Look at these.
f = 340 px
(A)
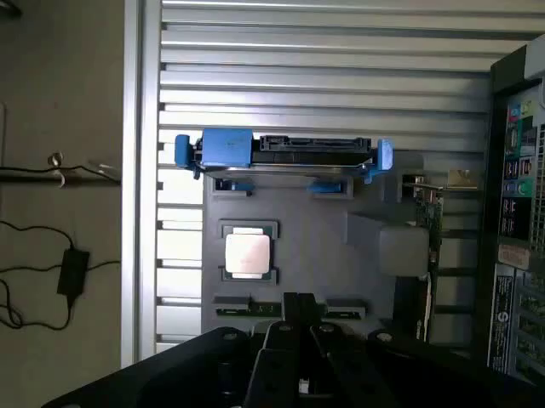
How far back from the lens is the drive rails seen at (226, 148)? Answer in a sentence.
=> It's about 7.0 inches away.
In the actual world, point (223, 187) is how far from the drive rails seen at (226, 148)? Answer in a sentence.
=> They're about 4.9 inches apart.
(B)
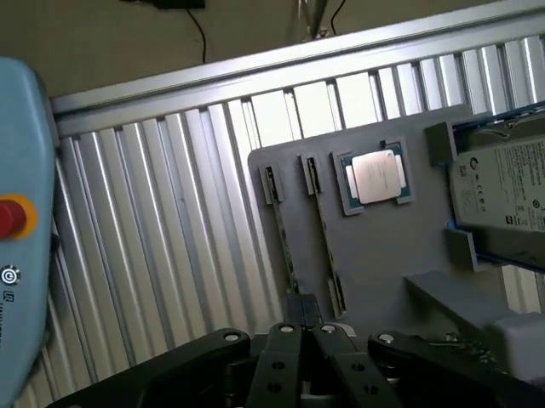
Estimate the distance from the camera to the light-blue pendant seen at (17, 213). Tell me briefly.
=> Roughly 10.0 inches from the viewpoint.
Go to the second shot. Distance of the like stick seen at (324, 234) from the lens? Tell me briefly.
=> About 12.0 inches.
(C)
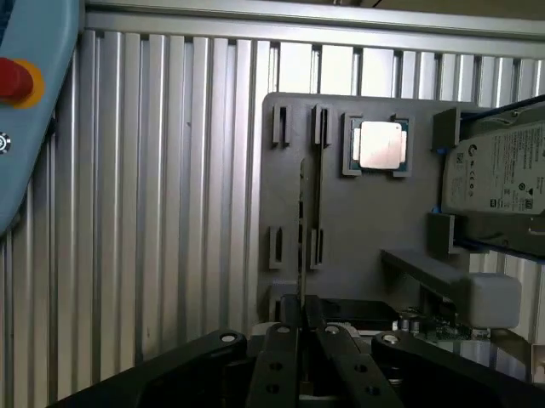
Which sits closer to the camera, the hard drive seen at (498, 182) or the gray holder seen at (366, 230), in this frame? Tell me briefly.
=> The hard drive.
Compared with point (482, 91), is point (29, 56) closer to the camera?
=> Yes
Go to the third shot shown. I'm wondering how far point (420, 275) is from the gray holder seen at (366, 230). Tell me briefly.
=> About 3.3 inches apart.
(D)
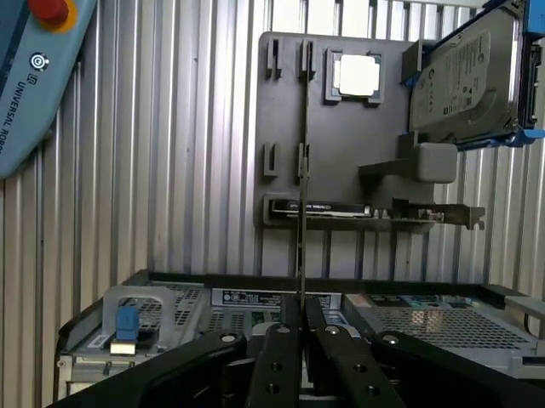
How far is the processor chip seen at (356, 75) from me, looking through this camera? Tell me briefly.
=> About 14.1 inches from the camera.
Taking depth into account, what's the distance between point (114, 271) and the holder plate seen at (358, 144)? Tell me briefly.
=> Approximately 12.0 inches.
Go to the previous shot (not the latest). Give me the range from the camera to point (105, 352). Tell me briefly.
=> About 12.4 inches from the camera.
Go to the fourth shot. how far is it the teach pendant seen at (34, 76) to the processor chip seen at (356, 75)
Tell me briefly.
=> approx 12.6 inches
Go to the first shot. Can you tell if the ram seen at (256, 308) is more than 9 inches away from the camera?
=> Yes
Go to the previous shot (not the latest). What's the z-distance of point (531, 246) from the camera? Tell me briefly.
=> Close to 8.6 inches.
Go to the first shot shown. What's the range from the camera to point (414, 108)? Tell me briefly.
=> Looks like 13.1 inches.
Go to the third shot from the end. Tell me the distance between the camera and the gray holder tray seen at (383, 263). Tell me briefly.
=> About 12.1 inches from the camera.
